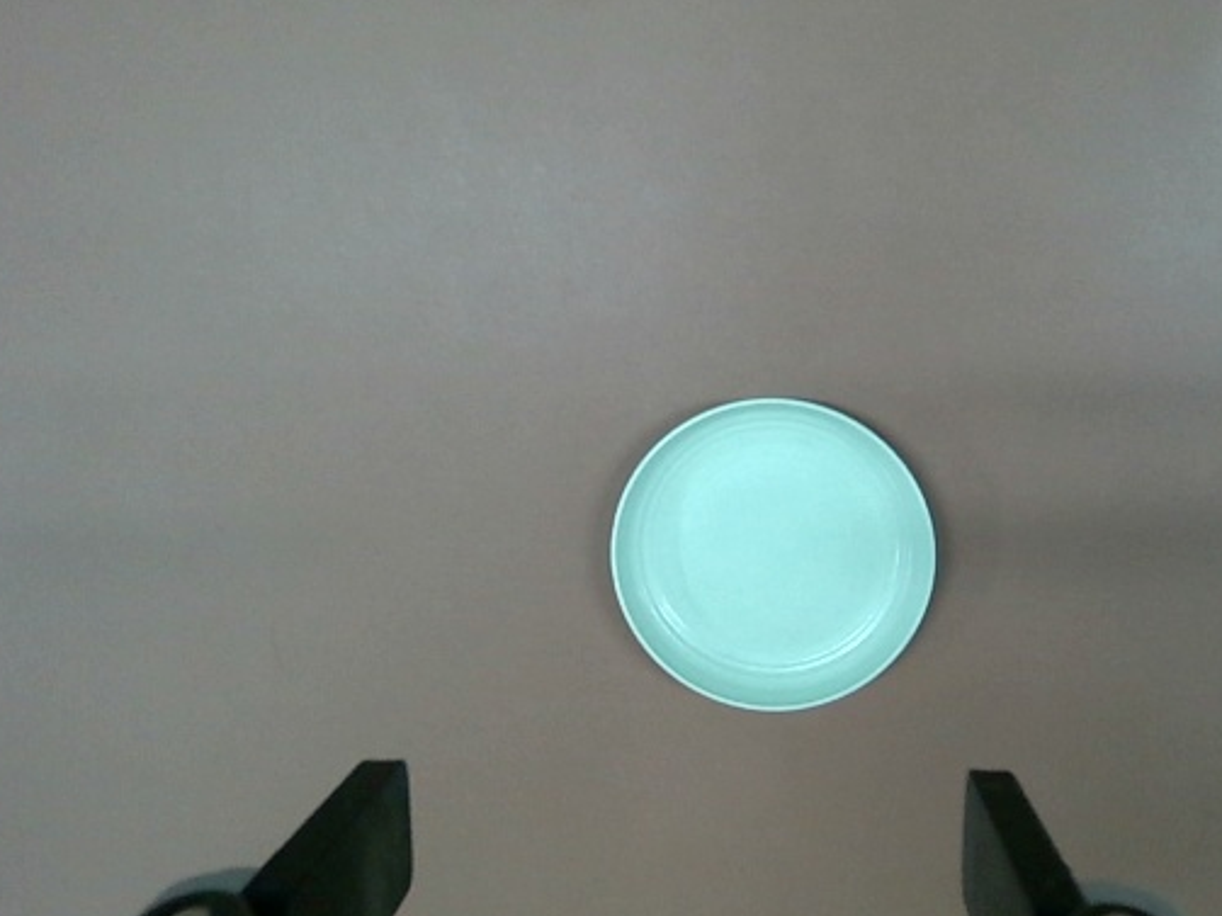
Question: What's the minimum gripper opening that fits around the green plate @ x=773, y=557?
Answer: 201 mm

